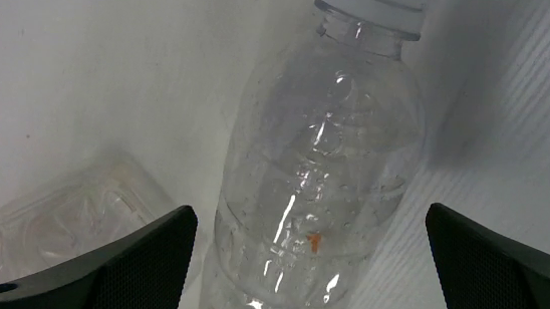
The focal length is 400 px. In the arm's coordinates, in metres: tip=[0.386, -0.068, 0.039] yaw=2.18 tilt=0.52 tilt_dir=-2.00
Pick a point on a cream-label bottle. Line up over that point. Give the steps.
Cream-label bottle: pixel (56, 225)
Spot straight below the gripper: (322, 186)
Gap right in the picture ≈ -0.170 m
Gap up in the picture ≈ -0.057 m
Picture right, in the arm's axes = (cos(yaw), sin(yaw)) = (cos(2.18), sin(2.18)) = (-0.572, 0.820)
Picture up, in the arm's axes = (-sin(yaw), cos(yaw)) = (-0.820, -0.572)
Move = gap right × picture right + gap up × picture up = -0.170 × (-0.572, 0.820) + (-0.057) × (-0.820, -0.572) = (0.144, -0.107) m
New position = tip + move = (0.386, -0.068) + (0.144, -0.107) = (0.530, -0.175) m
Distance to move = √(0.144² + (-0.107)²) = 0.179 m
Lined up already (within 0.02 m)? 0.179 ≥ 0.02, so no
